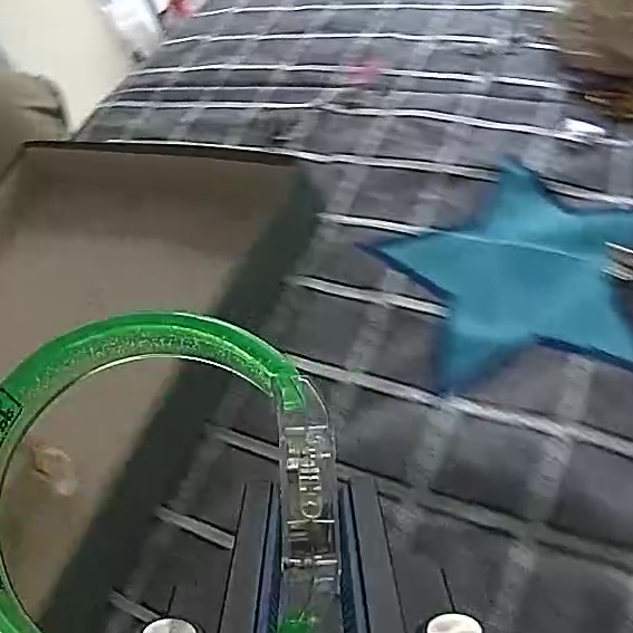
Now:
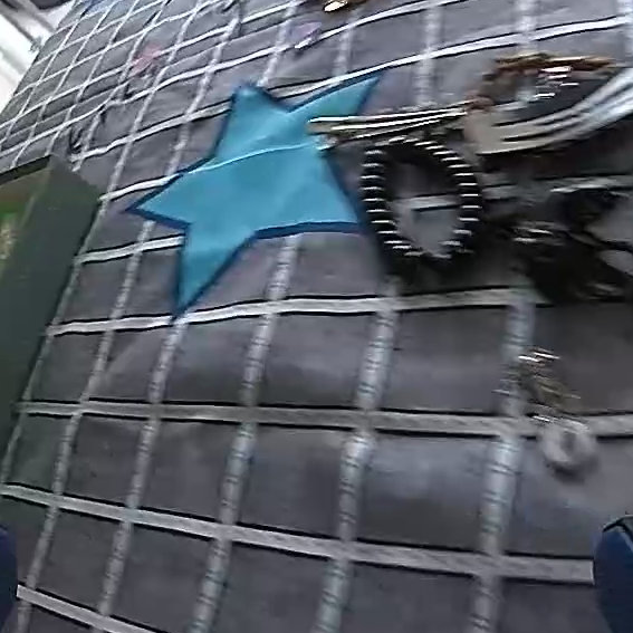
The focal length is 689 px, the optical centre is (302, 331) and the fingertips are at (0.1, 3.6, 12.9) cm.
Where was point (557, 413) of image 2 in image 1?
out of view
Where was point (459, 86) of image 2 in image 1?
out of view
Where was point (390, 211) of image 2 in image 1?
out of view
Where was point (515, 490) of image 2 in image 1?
out of view
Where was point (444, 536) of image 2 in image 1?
out of view
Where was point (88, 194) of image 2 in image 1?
[311, 208]
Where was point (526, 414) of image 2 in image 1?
out of view
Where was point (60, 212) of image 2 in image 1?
[293, 225]
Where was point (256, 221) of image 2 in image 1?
[533, 322]
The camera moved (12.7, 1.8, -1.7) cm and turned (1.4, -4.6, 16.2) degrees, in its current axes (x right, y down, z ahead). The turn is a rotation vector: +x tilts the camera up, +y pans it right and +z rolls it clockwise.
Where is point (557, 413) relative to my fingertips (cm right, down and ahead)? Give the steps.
In image 1: out of view, so can't triangulate
Estimated depth: about 17.0 cm
Right of the camera: about 6.6 cm
Down from the camera: about 2.1 cm
Offset = (right, down, depth) - fingertips = (6.6, 2.1, 17.0) - (0.1, 3.6, 12.9) = (6.5, -1.5, 4.1) cm
Between the fingers? no
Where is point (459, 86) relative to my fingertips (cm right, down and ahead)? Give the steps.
In image 1: out of view, so can't triangulate
Estimated depth: about 24.6 cm
Right of the camera: about 6.0 cm
Down from the camera: about -9.3 cm
Offset = (right, down, depth) - fingertips = (6.0, -9.3, 24.6) - (0.1, 3.6, 12.9) = (5.9, -12.9, 11.7) cm
Between the fingers? no
